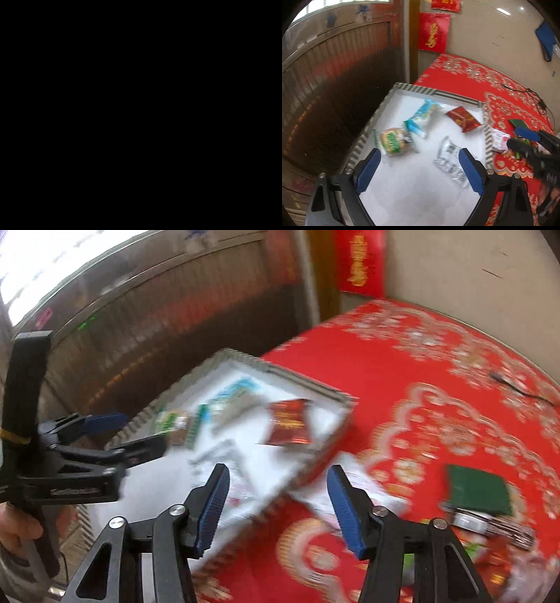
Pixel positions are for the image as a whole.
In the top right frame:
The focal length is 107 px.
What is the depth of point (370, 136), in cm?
18.1
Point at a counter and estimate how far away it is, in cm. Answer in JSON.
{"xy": [464, 73], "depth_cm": 37.7}
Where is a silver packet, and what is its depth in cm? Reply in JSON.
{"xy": [450, 160], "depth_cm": 15.8}
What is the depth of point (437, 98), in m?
0.249
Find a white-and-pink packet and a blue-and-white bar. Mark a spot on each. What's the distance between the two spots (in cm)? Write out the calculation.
White-and-pink packet: pixel (499, 142), depth ≈ 18.0 cm
Blue-and-white bar: pixel (421, 116), depth ≈ 20.3 cm
Gap in the image plane ≈ 17.8 cm
Depth gap = 20.3 - 18.0 = 2.3 cm
Total distance = √(gap in the image plane² + depth gap²) = √(17.8² + 2.3²) = 17.9 cm
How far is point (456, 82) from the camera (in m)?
0.327
